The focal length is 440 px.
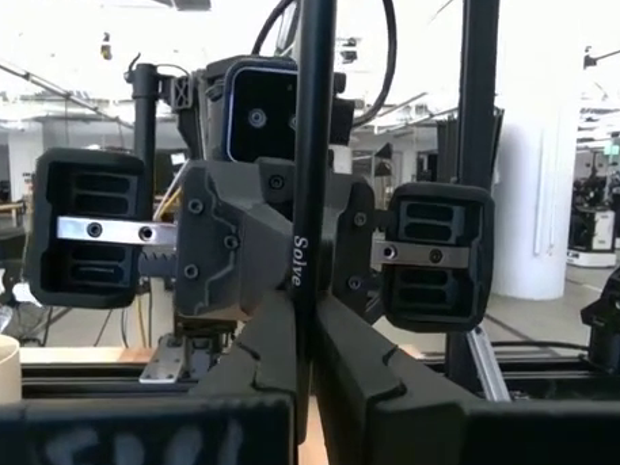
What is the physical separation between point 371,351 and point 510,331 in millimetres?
3473

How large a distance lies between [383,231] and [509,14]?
4331mm

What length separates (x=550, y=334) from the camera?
3173 mm

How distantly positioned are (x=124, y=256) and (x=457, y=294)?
0.463ft

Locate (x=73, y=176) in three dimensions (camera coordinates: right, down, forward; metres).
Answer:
(-0.093, -0.022, 0.164)

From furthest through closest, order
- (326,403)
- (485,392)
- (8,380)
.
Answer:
(485,392) → (8,380) → (326,403)

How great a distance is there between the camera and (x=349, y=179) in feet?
0.571

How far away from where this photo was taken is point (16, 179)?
14.872ft

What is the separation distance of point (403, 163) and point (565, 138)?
4.821 ft

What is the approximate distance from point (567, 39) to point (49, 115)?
499.8cm

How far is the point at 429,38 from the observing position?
4536 mm

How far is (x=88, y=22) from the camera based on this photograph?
14.113 ft

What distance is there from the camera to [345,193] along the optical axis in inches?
6.74

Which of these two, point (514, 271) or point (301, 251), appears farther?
point (514, 271)

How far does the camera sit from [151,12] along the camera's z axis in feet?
14.069

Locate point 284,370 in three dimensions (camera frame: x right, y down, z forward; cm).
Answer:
(-0.4, 2.1, 6.7)

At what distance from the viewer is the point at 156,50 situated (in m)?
4.419

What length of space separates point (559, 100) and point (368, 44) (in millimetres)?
1825

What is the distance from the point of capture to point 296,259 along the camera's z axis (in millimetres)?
96

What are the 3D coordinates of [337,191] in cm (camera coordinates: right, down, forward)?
(1.0, -1.6, 17.0)

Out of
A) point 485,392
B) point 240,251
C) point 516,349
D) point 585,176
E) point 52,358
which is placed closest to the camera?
point 240,251

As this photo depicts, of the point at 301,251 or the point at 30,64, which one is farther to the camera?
the point at 30,64

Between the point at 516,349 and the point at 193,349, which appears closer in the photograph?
the point at 193,349
